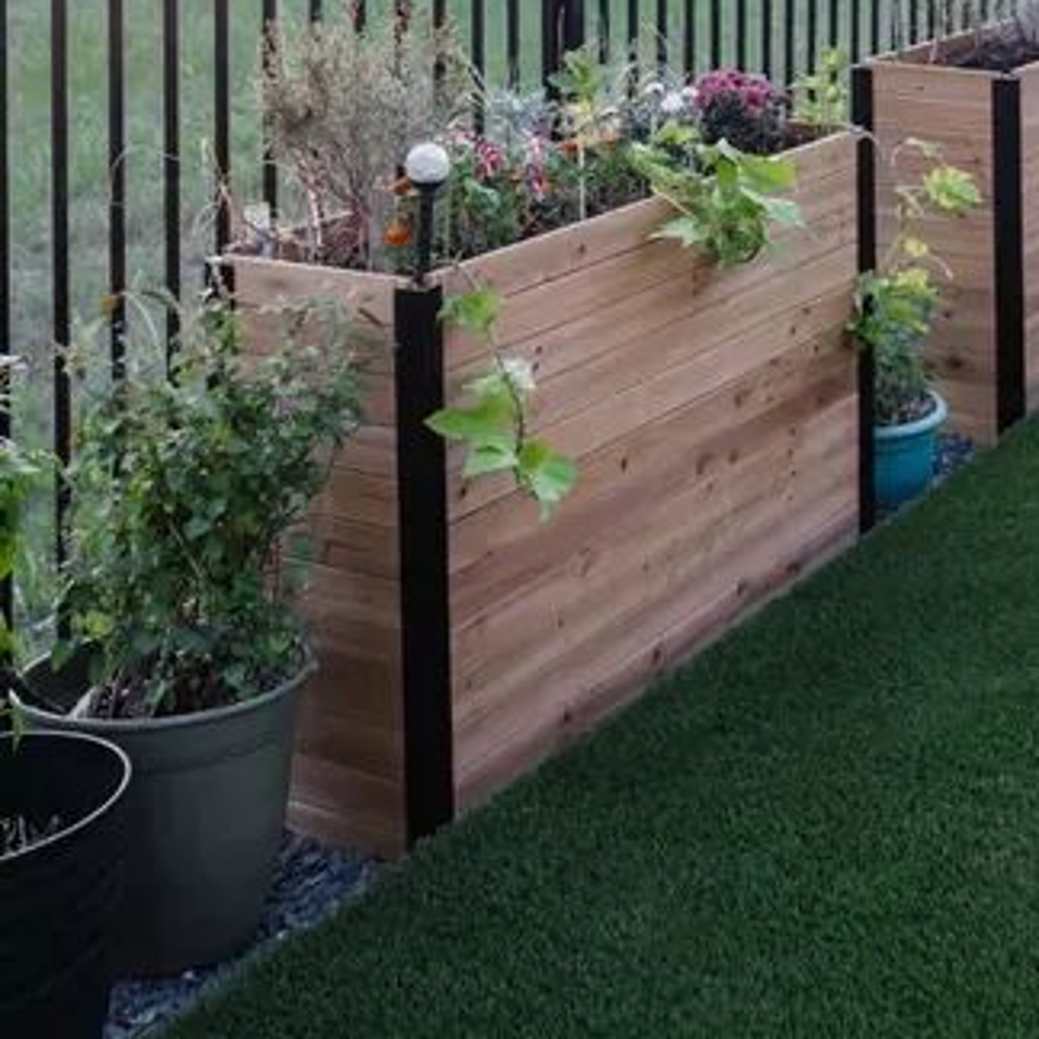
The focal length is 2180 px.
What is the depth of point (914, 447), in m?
4.289
